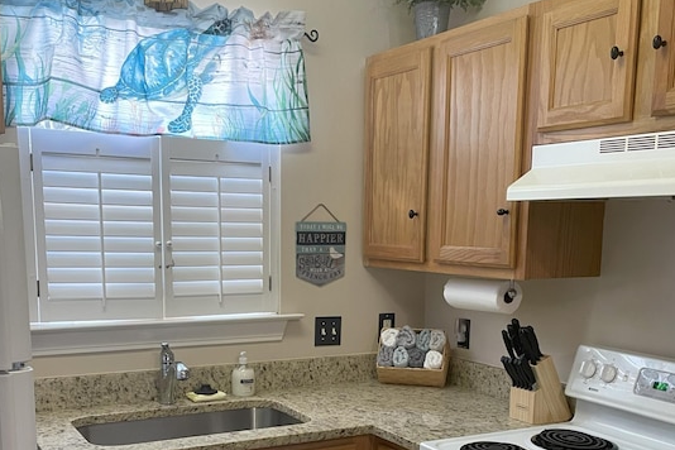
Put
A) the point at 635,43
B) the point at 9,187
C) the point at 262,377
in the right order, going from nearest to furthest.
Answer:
the point at 9,187, the point at 635,43, the point at 262,377

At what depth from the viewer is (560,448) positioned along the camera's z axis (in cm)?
186

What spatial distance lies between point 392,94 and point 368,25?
1.24 ft

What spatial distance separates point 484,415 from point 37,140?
178cm

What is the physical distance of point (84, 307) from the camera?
227cm

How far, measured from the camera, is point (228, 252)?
2517 mm

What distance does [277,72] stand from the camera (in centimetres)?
249

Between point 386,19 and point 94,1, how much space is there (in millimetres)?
1198

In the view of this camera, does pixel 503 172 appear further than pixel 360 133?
No

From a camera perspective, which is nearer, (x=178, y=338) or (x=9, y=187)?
(x=9, y=187)

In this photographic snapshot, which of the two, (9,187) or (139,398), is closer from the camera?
(9,187)

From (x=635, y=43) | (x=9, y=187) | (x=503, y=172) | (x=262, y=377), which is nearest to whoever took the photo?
(x=9, y=187)

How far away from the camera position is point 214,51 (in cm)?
237

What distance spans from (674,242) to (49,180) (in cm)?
200

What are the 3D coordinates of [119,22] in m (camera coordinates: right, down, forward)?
(-0.75, -0.69, 2.23)

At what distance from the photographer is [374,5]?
277cm

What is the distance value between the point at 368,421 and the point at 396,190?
89cm

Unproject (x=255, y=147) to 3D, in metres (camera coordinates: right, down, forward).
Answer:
(-0.32, -0.30, 2.56)

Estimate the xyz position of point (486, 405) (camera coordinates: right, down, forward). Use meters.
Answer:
(0.54, 0.66, 2.39)

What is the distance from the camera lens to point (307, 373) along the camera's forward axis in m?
2.65

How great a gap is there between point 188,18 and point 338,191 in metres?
0.89

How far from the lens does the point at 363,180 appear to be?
2.77 m

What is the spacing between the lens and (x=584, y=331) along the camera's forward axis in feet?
7.34
